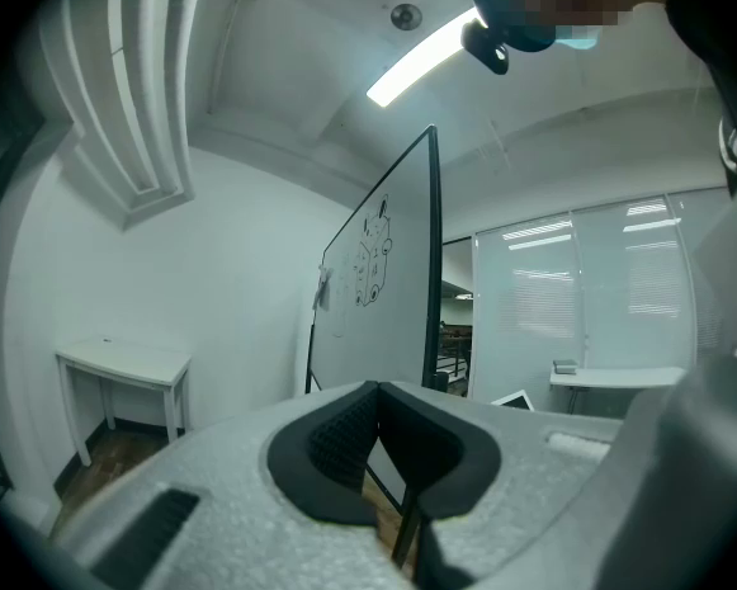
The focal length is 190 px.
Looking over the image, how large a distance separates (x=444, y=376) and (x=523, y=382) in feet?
6.48

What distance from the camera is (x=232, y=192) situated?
4.728ft

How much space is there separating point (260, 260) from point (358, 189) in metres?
1.65

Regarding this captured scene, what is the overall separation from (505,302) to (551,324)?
52.1 centimetres

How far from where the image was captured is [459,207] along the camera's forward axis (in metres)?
2.41

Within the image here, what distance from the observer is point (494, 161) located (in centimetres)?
202.7

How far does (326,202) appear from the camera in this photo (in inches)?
80.92

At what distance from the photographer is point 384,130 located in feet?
6.50

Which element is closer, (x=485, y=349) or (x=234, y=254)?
(x=234, y=254)

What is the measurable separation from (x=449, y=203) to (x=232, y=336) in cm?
313.1

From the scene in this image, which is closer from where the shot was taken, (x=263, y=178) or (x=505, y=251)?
(x=263, y=178)

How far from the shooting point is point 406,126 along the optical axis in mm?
1886

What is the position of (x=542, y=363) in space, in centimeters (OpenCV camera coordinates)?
(165.5, 67.0, 139.0)

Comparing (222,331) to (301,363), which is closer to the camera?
(222,331)

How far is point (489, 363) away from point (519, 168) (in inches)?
96.55

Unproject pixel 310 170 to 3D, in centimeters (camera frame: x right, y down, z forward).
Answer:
(-71.6, -150.0, 202.8)

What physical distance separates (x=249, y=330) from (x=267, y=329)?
15.7 centimetres

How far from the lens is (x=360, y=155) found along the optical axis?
2.42m

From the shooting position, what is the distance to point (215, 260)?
1370mm

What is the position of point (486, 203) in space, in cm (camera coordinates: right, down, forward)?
(154.1, -120.0, 211.6)

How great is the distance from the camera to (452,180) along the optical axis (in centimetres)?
254.2
